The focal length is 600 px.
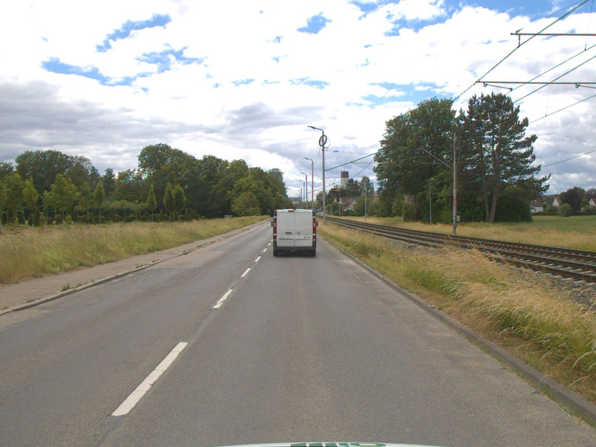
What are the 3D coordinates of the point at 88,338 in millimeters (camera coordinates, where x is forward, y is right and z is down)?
(8236, -2847, 1489)

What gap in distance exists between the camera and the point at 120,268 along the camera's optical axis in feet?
66.5

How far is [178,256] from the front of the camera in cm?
2637

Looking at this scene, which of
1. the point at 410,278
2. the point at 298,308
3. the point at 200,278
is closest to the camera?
the point at 298,308

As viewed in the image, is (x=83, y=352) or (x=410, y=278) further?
(x=410, y=278)

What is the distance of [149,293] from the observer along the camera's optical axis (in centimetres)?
1344

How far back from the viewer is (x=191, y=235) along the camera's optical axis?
4346cm

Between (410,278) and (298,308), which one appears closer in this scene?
(298,308)

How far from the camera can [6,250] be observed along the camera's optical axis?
16.1 meters

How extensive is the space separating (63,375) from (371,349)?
3.55 meters

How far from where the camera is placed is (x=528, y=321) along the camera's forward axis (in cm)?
718

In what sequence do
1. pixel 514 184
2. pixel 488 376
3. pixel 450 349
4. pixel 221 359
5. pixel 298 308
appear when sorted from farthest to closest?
pixel 514 184 > pixel 298 308 > pixel 450 349 > pixel 221 359 > pixel 488 376

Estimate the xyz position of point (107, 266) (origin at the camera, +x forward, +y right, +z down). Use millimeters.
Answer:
(20766, -6528, 1407)

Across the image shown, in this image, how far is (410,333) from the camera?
27.9ft

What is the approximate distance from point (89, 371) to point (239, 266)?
14170mm

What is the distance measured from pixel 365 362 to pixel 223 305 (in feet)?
16.0

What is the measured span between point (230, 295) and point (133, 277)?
619 cm

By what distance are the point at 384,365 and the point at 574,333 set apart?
220cm

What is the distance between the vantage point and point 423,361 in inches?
266

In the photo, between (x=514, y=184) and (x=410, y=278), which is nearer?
(x=410, y=278)

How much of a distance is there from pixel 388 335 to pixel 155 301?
18.7 ft

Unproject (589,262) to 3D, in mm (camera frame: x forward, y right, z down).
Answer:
(20027, 9764, 1233)

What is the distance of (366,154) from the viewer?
53220mm
